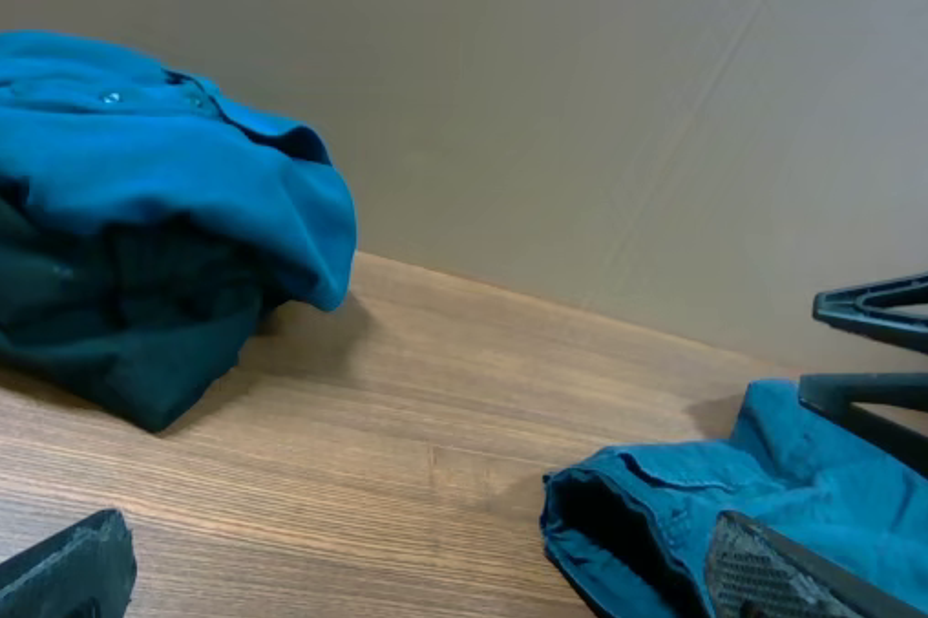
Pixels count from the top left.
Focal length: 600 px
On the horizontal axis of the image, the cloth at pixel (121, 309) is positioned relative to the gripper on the left.
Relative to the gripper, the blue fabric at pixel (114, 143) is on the left.
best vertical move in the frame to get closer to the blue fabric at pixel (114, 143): up
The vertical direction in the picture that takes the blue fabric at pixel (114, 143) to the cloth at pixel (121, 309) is down.
